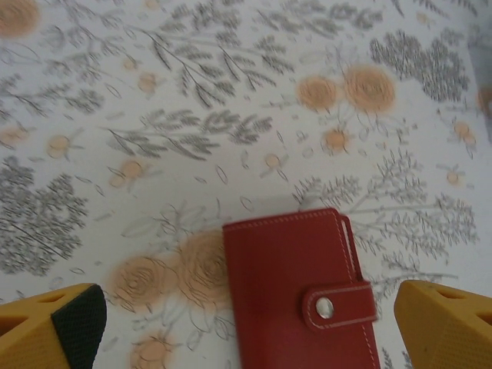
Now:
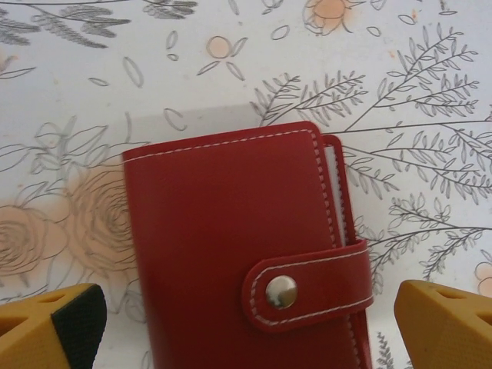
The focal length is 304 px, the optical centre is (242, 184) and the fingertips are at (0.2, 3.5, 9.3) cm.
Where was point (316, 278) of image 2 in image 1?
[343, 300]
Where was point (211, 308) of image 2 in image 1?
[284, 319]
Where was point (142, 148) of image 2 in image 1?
[235, 222]
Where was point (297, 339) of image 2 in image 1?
[335, 339]
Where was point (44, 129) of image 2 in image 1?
[166, 208]
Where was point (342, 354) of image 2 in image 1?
[361, 352]
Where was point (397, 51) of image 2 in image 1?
[377, 164]
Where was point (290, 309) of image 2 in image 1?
[330, 319]
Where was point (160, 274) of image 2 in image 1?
[251, 298]
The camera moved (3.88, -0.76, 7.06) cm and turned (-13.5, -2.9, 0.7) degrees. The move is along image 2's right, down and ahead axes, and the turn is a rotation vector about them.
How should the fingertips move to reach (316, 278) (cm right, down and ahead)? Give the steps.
In image 1: (343, 300)
Lens distortion: small
Corrected for the turn = (343, 300) rotated by (13.5, 2.9, -0.7) degrees = (355, 223)
Disparity in y = 223 − 278 = -55 px
Pixels from centre = 223 − 184 = 39 px
Depth = (focal length × move down − pixels from centre × move ahead) / disparity = (304 × (-0.76) − 39 × 7.06) / (-55) = (-231.04 − 275.34) / (-55) = -506.38 / (-55) = 9.2 cm
Right of the camera = (x − centre x) × depth / focal length = (316 − 242) × 9.2 / 304 = 2.2 cm
Down from the camera = (y − centre y) × depth / focal length = (278 − 184) × 9.2 / 304 = 2.8 cm
From the fingertips = (right, down, depth) − fingertips = (2.2, 2.8, 9.2) − (0.2, 3.5, 9.3) = (2.0, -0.7, -0.1) cm
Would closing now pinch that exact spot? maybe
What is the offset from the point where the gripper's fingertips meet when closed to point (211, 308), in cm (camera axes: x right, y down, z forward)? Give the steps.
In image 1: (284, 319)
Lens distortion: small
Corrected for the turn = (284, 319) rotated by (13.5, 2.9, -0.7) degrees = (297, 240)
Disparity in x = 297 − 211 = 86 px
Pixels from centre = 297 − 242 = 55 px
Depth = (focal length × move right − pixels from centre × move ahead) / disparity = (304 × 3.88 − 55 × 7.06) / 86 = (1179.52 − 388.3) / 86 = 791.22 / 86 = 9.2 cm
Right of the camera = (x − centre x) × depth / focal length = (211 − 242) × 9.2 / 304 = -0.9 cm
Down from the camera = (y − centre y) × depth / focal length = (308 − 184) × 9.2 / 304 = 3.8 cm
From the fingertips = (right, down, depth) − fingertips = (-0.9, 3.8, 9.2) − (0.2, 3.5, 9.3) = (-1.1, 0.3, -0.1) cm
Would closing now pinch that exact spot? yes
